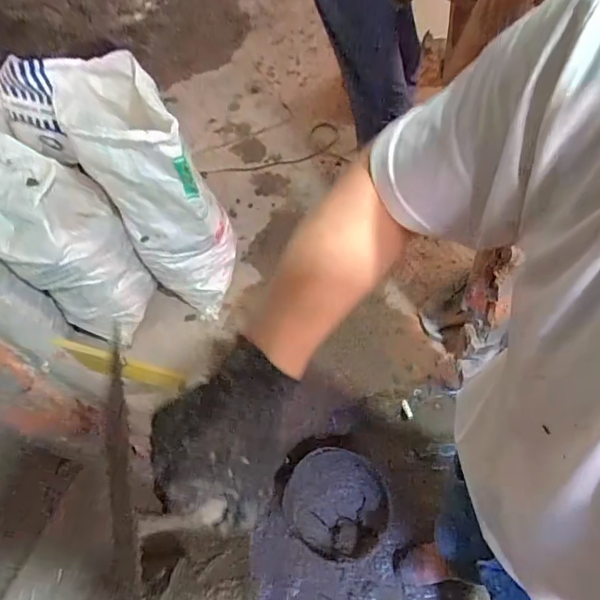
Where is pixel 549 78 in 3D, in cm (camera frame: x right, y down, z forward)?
(11.7, -10.1, 21.7)

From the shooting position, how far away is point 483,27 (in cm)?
152.0

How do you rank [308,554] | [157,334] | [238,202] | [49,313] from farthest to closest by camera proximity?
[238,202] > [157,334] > [49,313] > [308,554]

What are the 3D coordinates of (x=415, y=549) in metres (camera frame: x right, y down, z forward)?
(0.317, 0.682, 1.143)

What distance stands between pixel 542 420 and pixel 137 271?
4.484 feet

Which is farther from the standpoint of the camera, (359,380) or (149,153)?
(359,380)

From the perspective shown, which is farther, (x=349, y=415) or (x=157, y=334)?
(x=157, y=334)

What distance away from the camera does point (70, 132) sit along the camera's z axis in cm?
113.2

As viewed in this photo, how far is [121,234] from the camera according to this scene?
4.600 feet

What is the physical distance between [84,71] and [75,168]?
0.261 m

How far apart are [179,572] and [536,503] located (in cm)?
28.3

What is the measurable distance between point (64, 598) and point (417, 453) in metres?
1.098

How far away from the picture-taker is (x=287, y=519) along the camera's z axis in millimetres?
1180

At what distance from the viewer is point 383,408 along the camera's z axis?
138.0 centimetres

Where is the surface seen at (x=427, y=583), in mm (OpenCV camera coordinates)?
(335, 743, 1080)

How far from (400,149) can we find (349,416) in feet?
3.674

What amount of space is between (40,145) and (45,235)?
0.305 metres

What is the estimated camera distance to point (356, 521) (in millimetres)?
1184

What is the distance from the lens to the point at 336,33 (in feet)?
4.487

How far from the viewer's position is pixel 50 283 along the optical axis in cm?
132.9

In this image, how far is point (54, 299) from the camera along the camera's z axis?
1423 mm

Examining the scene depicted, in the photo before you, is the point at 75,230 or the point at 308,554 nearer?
the point at 308,554

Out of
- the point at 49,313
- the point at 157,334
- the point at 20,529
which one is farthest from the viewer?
the point at 157,334
